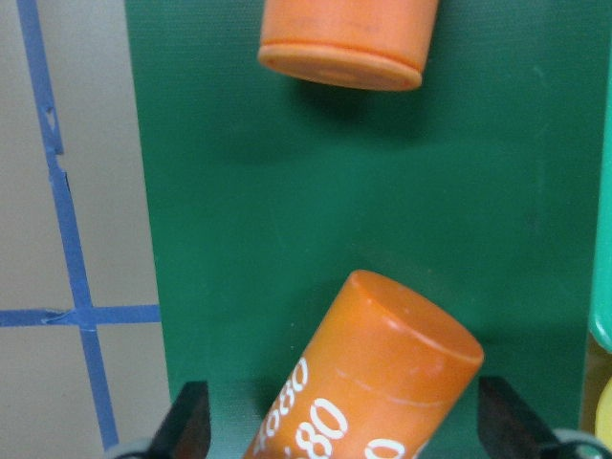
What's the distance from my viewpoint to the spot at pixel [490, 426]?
approx. 5.3 inches

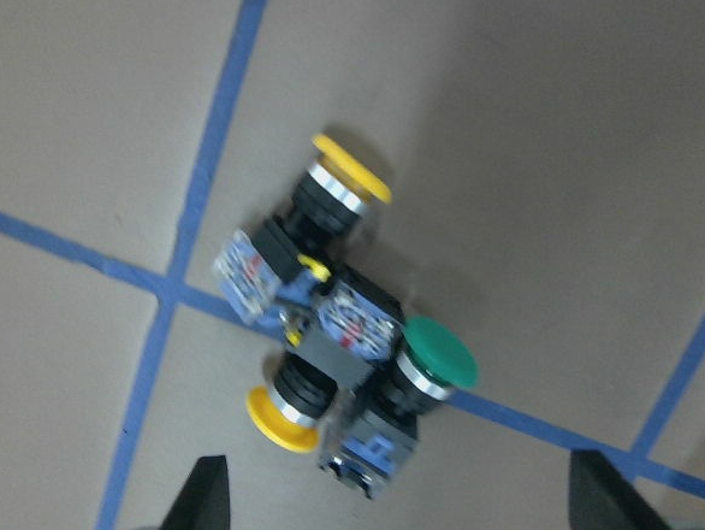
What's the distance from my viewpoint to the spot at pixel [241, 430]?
approx. 11.3 inches

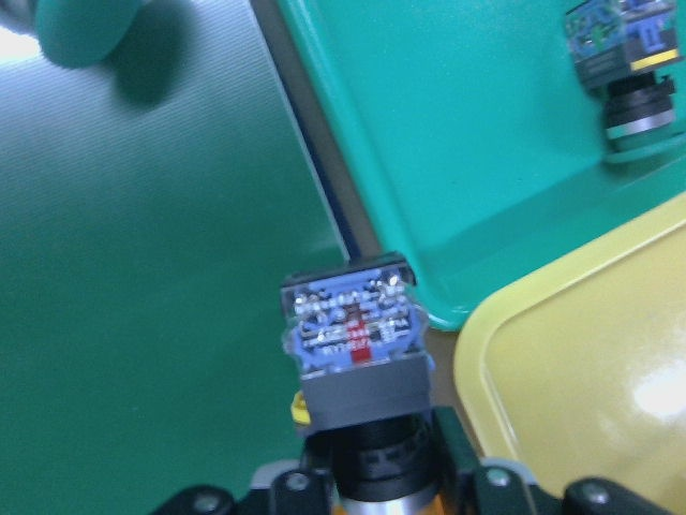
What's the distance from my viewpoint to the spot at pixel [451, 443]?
approx. 5.2 inches

